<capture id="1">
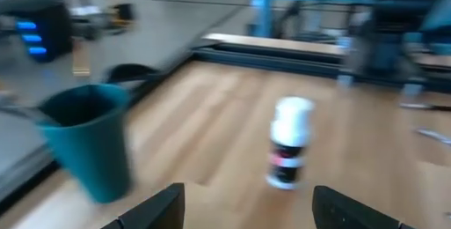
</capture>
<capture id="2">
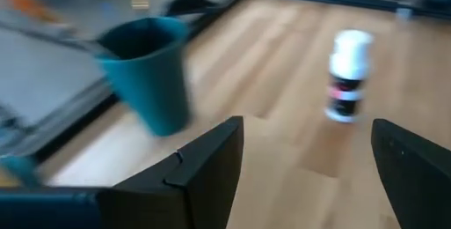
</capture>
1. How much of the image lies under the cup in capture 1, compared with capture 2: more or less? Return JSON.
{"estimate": "less"}
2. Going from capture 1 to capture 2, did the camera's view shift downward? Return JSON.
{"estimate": "yes"}
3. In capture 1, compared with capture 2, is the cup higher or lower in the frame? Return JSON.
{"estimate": "lower"}
